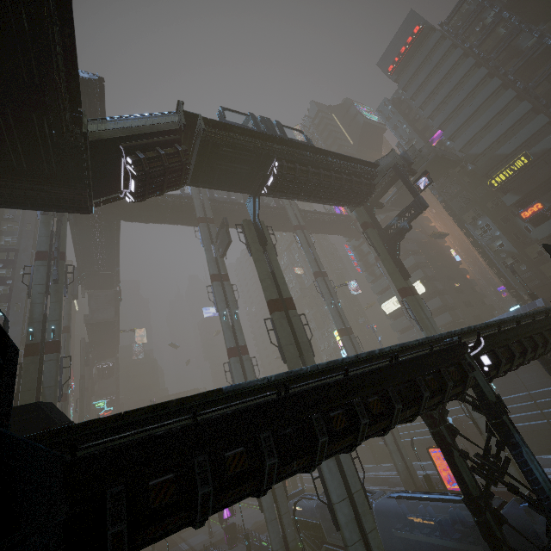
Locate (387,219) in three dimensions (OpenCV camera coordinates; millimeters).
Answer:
(24125, -12109, 59156)

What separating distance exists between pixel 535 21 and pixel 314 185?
156 ft

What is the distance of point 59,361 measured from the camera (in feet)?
72.7

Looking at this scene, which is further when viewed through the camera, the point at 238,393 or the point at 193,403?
the point at 238,393

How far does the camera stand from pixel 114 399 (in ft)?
262

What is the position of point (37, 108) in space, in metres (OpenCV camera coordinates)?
(-10.56, -7.43, 12.22)

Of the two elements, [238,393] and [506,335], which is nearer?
[238,393]

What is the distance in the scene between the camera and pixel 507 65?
40.7m

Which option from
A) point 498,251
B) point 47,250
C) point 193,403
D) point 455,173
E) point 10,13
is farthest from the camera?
point 455,173

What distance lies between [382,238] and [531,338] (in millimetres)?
19914

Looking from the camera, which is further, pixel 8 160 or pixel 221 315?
pixel 221 315

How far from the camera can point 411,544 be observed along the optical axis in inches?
663

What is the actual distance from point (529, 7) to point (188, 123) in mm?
56734

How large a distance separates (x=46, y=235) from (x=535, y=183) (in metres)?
57.6

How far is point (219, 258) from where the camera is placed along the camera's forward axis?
112 feet

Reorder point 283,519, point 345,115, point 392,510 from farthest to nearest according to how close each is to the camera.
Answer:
point 345,115 → point 283,519 → point 392,510

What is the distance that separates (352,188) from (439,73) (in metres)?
37.9

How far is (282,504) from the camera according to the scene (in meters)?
23.0

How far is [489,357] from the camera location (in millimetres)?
10820

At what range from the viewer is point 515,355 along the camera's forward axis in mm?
11570

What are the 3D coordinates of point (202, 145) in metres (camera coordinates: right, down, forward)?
(-5.10, -9.14, 19.30)

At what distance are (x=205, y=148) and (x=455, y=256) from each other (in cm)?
6058

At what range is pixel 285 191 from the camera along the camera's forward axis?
951 inches
